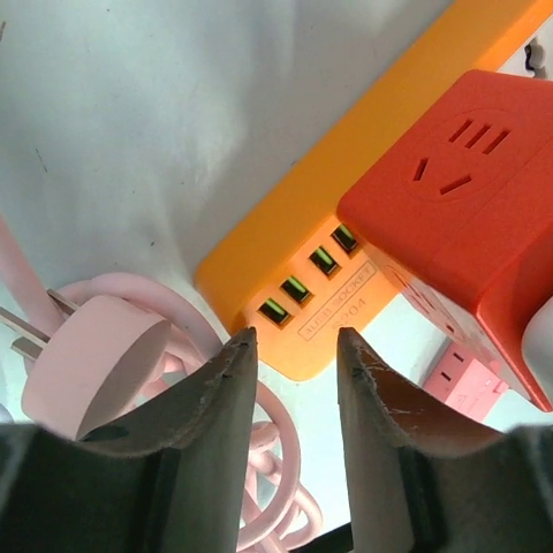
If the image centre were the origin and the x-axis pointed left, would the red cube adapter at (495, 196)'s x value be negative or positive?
Negative
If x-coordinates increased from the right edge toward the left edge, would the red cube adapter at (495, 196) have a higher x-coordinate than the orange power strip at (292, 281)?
No
